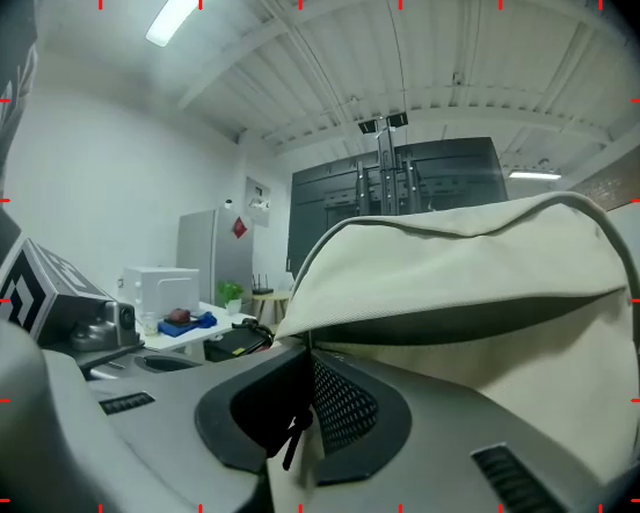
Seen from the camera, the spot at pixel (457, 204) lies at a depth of 0.62 metres.
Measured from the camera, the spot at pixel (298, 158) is 2.73 metres away.
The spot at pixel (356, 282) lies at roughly 0.13 metres from the camera.
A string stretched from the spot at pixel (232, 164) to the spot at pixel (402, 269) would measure 2.55 metres.
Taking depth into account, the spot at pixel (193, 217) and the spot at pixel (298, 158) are 2.07 metres apart.
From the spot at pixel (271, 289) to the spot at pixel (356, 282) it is 2.09 metres.
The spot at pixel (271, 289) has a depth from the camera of 2.09 metres.
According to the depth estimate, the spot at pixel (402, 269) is 0.14 metres from the camera.
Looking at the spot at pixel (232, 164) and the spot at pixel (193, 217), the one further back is the spot at pixel (232, 164).
